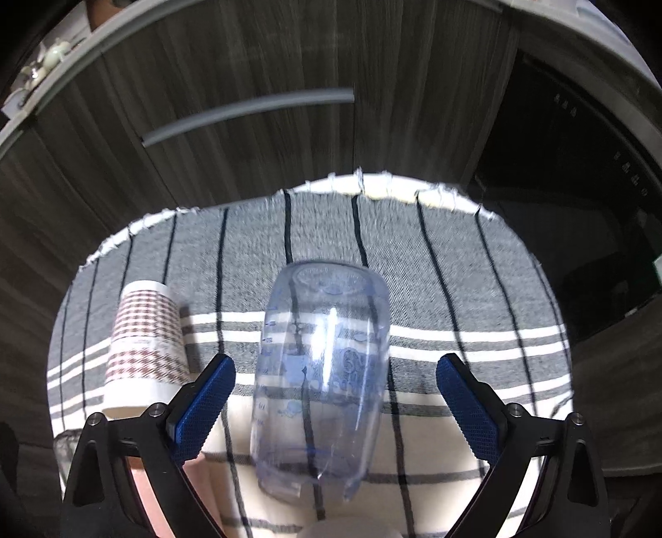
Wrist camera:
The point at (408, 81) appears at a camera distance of 46 centimeters.
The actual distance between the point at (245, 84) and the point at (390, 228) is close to 53 centimeters.
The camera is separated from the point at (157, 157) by 54 centimeters.
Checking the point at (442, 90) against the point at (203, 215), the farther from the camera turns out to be the point at (442, 90).
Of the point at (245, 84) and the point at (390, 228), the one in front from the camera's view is the point at (390, 228).
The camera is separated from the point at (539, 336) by 17 centimeters.
